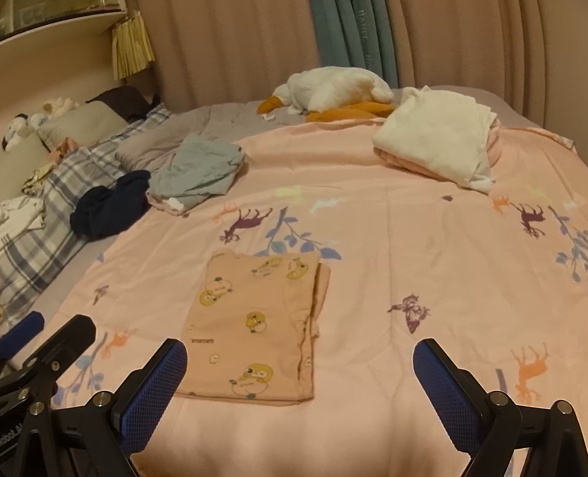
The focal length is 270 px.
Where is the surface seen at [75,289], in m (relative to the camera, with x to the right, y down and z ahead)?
(-0.543, 0.108, 0.509)

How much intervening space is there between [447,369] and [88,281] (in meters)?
0.715

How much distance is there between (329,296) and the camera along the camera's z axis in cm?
36.1

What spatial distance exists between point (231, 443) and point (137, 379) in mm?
219

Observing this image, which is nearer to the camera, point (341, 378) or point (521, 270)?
point (341, 378)

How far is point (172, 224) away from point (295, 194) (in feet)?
1.008

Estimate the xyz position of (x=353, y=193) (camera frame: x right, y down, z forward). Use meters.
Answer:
(0.126, -0.097, 0.564)

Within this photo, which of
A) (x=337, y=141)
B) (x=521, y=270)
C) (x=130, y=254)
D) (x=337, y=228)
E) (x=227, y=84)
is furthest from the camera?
(x=227, y=84)

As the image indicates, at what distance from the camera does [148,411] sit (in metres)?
0.068

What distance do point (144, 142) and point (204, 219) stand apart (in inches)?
21.41

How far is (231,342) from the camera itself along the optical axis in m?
0.305

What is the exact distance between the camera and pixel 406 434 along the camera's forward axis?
0.638ft

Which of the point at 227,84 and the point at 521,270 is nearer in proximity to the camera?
the point at 521,270

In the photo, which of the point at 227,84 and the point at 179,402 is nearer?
the point at 179,402

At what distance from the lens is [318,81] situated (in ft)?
2.798

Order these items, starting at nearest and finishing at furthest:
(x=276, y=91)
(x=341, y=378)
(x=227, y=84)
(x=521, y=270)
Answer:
(x=341, y=378) < (x=521, y=270) < (x=276, y=91) < (x=227, y=84)

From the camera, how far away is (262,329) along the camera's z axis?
0.307 meters

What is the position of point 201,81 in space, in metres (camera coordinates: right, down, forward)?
(-0.538, -0.924, 1.337)

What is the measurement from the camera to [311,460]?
0.637 ft

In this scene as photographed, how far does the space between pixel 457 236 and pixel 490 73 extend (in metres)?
1.257

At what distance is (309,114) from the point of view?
0.810 metres

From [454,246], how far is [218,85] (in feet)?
4.864

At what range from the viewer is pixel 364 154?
0.646m
